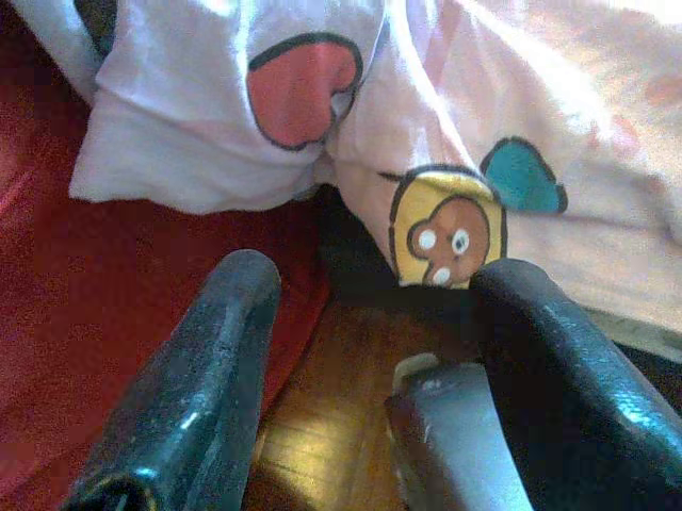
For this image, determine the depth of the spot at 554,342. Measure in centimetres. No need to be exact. 7 cm.
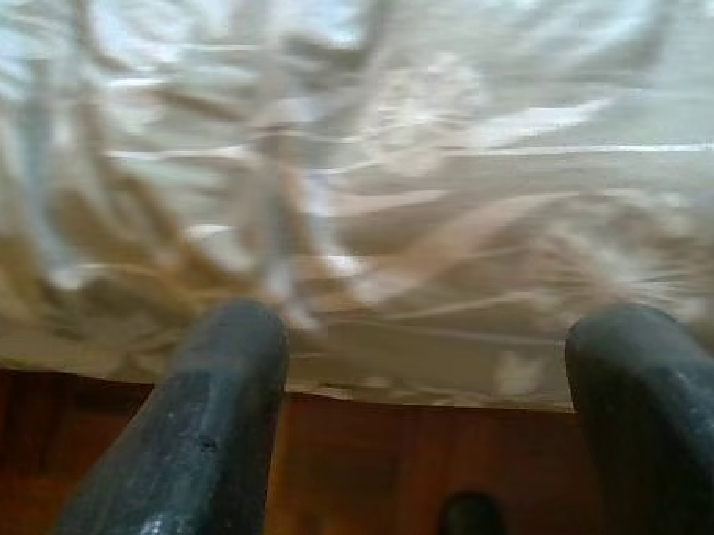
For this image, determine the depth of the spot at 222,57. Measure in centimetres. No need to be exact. 30 cm.
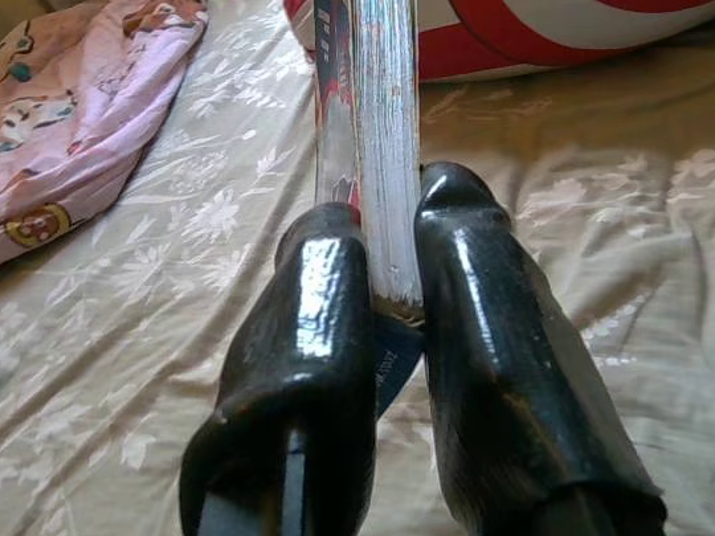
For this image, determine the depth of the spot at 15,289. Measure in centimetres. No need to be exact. 73 cm.
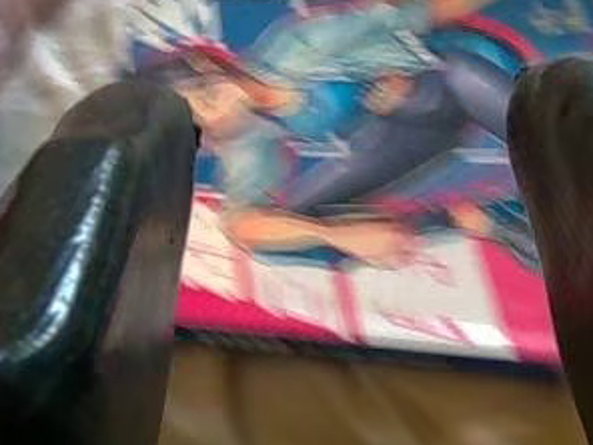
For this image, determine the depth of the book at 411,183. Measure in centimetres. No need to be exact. 28 cm.
